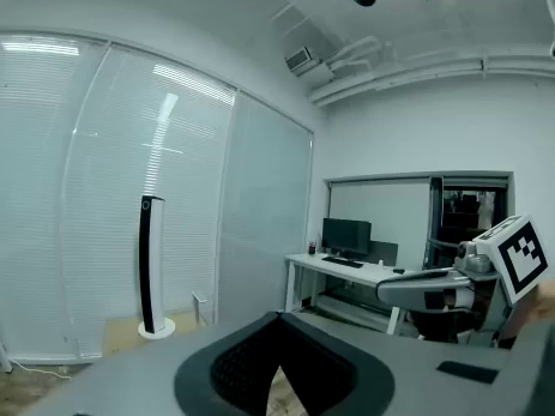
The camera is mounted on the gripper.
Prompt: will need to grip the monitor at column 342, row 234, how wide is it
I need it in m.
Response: 0.36

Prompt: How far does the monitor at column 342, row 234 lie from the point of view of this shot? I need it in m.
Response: 2.04

